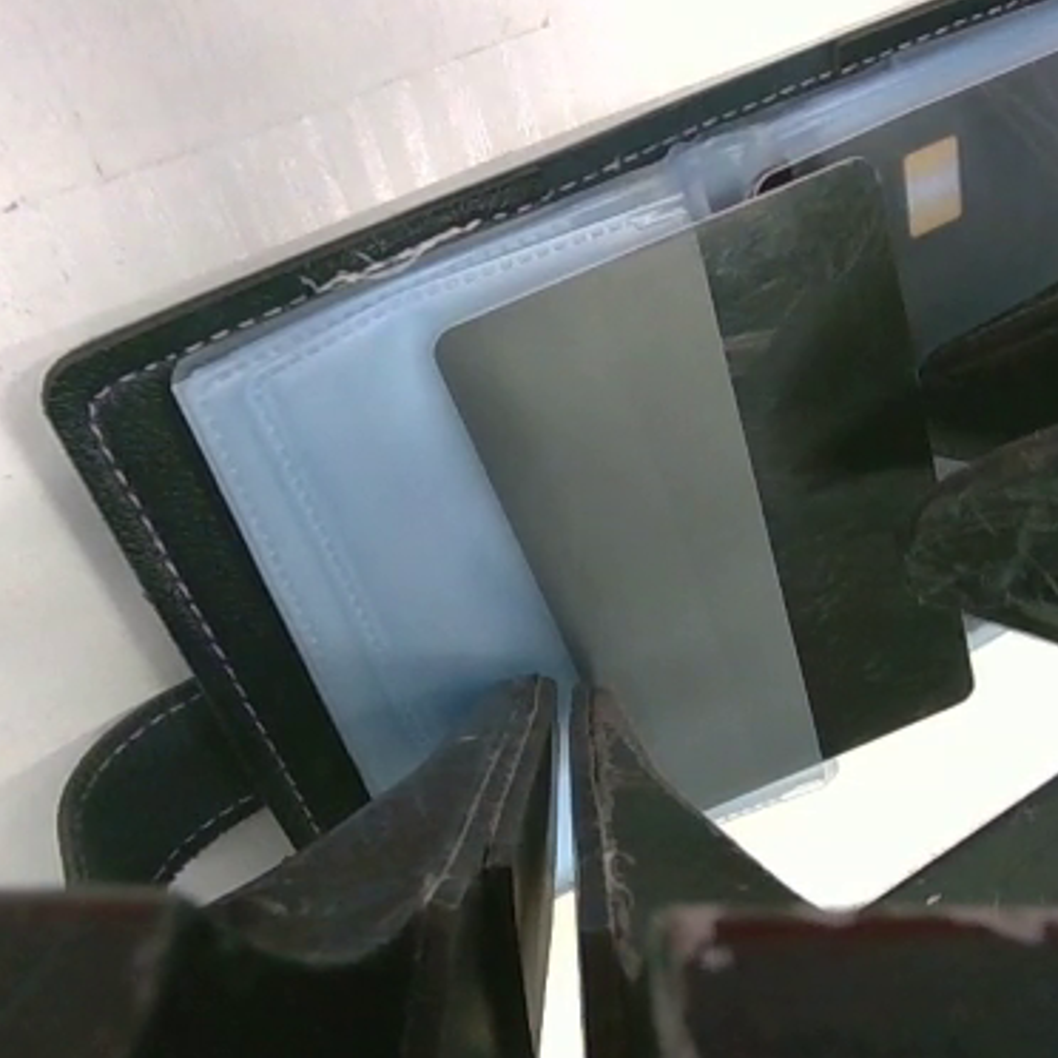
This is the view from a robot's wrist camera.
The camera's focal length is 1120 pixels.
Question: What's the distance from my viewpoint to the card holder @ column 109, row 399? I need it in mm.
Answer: around 111 mm

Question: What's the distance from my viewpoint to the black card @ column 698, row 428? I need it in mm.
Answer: around 135 mm

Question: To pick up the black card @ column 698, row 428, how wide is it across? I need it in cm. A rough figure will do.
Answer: around 5 cm

